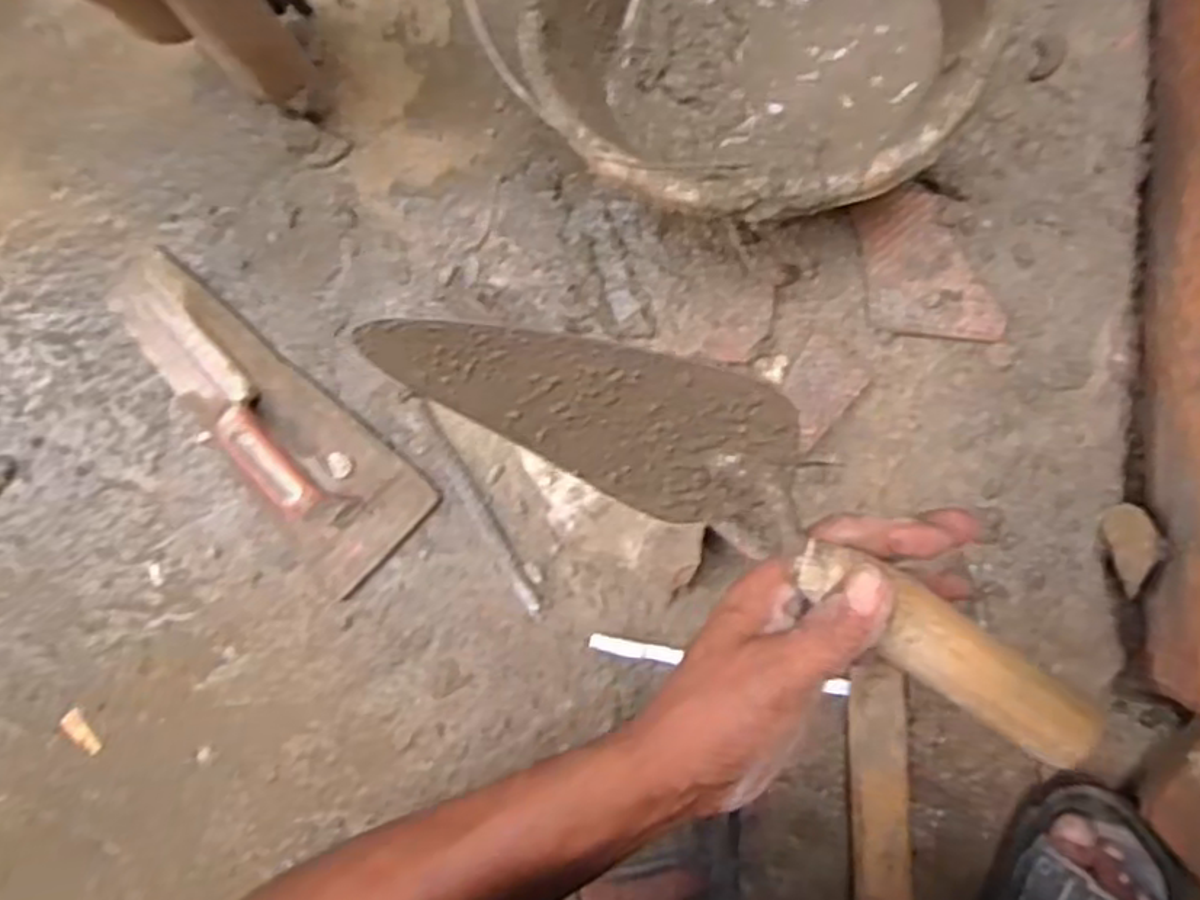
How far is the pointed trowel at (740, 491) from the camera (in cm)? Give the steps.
Edges: (372, 321), (1100, 746)
Real size ≈ 31.4 cm
Size in the image = sqrt((1100 - 372)^2 + (746 - 321)^2) = 843 px
Focal length ≈ 900 px
Depth = focal length * real size / size in the image = 900 * 31.4 / 843 = 33.5 cm
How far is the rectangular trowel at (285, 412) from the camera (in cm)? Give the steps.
Edges: (121, 279), (394, 552)
Real size ≈ 27.0 cm
Size in the image = sqrt((394 - 121)^2 + (552 - 279)^2) = 386 px
Depth = focal length * real size / size in the image = 900 * 27.0 / 386 = 63.0 cm
